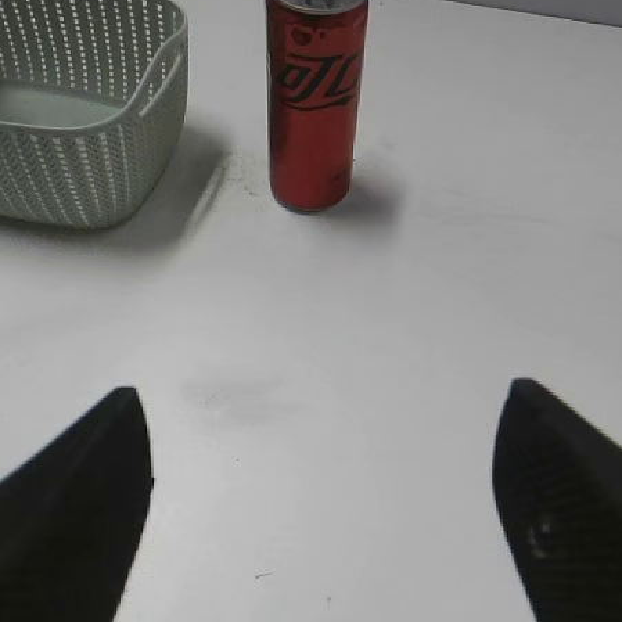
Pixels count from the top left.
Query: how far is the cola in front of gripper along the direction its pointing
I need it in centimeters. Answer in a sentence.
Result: Ignoring sideways offset, the cola is ahead of the fingertips along the gripper's pointing direction by 29.0 cm.
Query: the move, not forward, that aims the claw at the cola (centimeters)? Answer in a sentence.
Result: The in-plane displacement between the gripper axis and the cola amounts to 0.0 cm left and 1.7 cm up.
